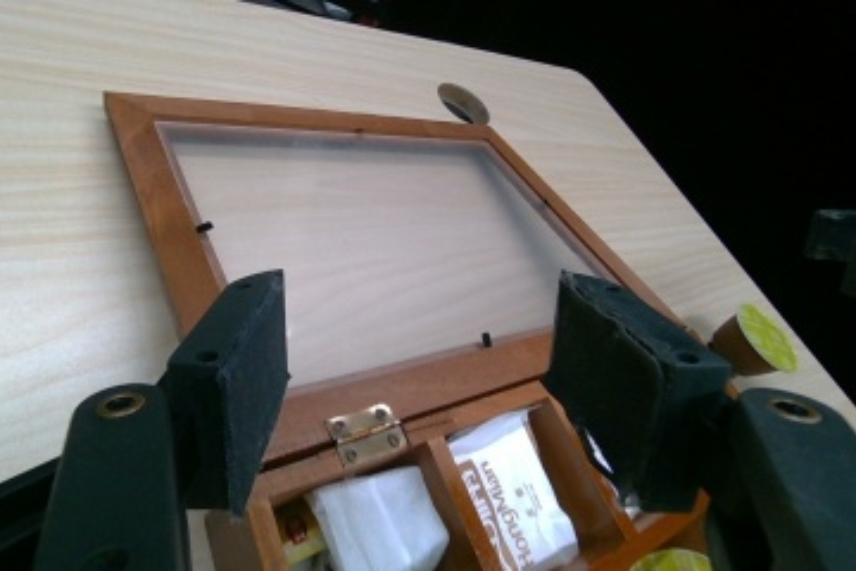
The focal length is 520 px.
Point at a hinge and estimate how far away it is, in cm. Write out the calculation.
Pixel: (364, 431)
Opposite edges: (360, 413), (375, 458)
Size in pixels = √((375 − 360)² + (458 − 413)²) = 47 px
True size ≈ 1.5 cm
Depth = focal length × true size ÷ size in pixels = 520 × 1.5 ÷ 47 = 16.6 cm
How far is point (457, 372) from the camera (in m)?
0.196
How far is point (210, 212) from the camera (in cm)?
24.5
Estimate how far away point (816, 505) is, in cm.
4.8
